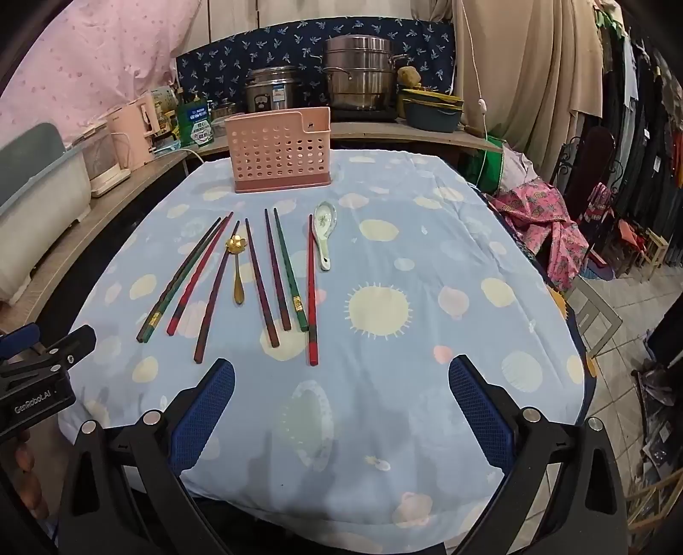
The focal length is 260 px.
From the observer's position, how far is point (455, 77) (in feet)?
2.857

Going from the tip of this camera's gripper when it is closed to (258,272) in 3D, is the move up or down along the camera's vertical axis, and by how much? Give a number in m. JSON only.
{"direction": "up", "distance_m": 0.053}

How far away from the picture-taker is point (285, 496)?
138 millimetres

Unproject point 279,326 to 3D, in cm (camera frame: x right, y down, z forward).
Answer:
(-6.1, 3.7, 24.5)

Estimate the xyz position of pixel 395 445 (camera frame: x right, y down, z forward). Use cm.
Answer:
(3.8, 11.6, 16.7)

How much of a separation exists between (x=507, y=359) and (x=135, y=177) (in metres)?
0.898

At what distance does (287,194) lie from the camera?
43.5 cm

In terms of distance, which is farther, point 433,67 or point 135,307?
point 433,67

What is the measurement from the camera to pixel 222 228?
1.195ft

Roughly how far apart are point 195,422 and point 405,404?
0.531 ft

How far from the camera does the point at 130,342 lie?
0.221 meters

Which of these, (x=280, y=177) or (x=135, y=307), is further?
(x=280, y=177)

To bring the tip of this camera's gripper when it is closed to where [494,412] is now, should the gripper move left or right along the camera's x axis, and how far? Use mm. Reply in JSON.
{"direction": "right", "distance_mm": 49}

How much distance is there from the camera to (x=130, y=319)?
0.798 ft

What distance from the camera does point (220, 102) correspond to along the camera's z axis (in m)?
1.057

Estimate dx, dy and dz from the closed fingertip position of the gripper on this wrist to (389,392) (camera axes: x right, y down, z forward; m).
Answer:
(0.036, 0.048, 0.069)

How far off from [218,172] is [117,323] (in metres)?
0.441

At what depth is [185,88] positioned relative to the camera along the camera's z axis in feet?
3.088

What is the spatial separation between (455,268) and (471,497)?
249 mm

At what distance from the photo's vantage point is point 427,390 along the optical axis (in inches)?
7.80

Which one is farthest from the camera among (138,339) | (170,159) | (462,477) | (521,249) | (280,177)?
(170,159)

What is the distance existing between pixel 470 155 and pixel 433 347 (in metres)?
0.961

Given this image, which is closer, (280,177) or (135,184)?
(280,177)

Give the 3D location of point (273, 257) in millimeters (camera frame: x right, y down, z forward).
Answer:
(-85, -36, 314)

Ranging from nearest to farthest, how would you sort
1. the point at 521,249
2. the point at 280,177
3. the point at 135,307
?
the point at 135,307, the point at 521,249, the point at 280,177

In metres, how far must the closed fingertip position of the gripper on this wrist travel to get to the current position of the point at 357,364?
0.093

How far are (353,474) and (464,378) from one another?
0.384 feet
